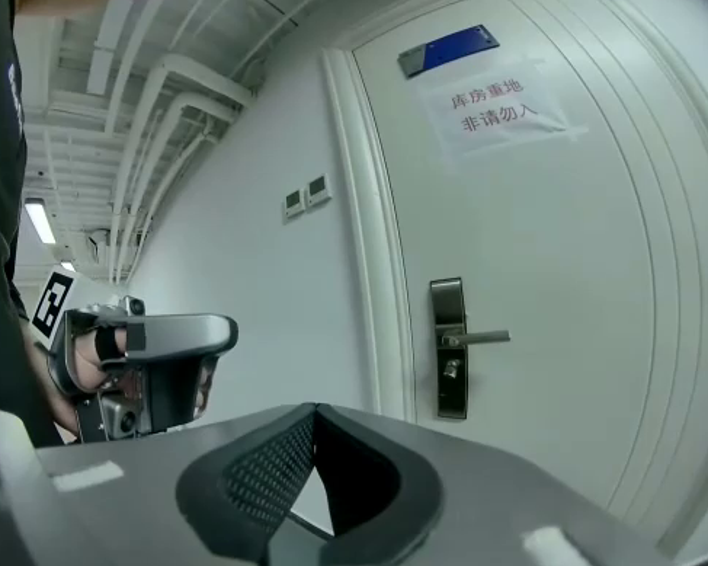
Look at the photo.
Tell me the distance from the viewpoint to point (468, 278). Give it in cm. Tell me briefly.

47.6 cm from the camera.

Is it point (218, 118) or the lock plate at (449, 345) that's farther from the camera? Tell me briefly.

It would be point (218, 118).

Distance of point (393, 313) from the lens, in cm? Tell me briefly.

55.4 cm, roughly.

How far would I have to move to get from the lock plate at (449, 345) to point (269, 252) in a straight line, in cm? Tell me briefly.

roughly 69.0 cm

